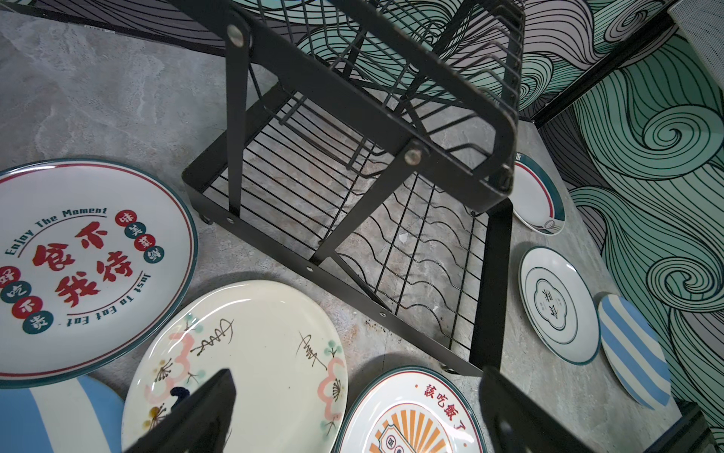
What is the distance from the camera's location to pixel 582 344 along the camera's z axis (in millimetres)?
460

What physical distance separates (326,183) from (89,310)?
0.287 metres

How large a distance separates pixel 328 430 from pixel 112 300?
0.245 metres

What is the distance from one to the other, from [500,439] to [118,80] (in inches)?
19.72

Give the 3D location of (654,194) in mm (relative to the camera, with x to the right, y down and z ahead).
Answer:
(687, -83, 586)

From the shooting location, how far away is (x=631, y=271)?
0.627 meters

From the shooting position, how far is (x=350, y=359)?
1.037ft

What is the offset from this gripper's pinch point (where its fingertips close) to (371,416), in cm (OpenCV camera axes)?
(1.8, 15.1, 20.6)

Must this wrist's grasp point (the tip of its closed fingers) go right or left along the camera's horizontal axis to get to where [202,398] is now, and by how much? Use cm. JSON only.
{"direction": "left", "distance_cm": 4.6}

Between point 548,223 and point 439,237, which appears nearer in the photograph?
point 439,237

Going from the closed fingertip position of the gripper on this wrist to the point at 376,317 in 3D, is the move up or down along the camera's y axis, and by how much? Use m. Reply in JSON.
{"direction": "down", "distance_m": 0.045}

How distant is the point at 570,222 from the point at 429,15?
1.794 feet

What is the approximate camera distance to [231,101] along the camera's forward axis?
0.467ft

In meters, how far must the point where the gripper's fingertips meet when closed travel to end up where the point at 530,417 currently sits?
0.054

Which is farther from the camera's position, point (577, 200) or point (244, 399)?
point (577, 200)

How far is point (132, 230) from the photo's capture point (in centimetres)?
27.2

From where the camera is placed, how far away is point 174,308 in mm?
247

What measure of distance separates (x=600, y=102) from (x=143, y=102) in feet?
3.225

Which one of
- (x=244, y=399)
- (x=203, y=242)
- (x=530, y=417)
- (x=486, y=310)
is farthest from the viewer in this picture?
(x=486, y=310)

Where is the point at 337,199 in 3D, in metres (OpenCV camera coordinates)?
(-0.030, -0.046, 0.383)

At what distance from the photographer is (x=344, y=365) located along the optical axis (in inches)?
11.38

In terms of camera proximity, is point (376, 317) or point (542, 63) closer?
point (376, 317)

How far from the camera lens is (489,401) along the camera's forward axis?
0.087 metres

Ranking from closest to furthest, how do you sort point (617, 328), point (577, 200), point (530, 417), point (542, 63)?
point (530, 417) < point (617, 328) < point (542, 63) < point (577, 200)

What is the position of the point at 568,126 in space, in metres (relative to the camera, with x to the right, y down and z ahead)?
(0.601, -0.283, 0.724)

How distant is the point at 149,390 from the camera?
226 millimetres

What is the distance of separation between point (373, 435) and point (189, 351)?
0.719 ft
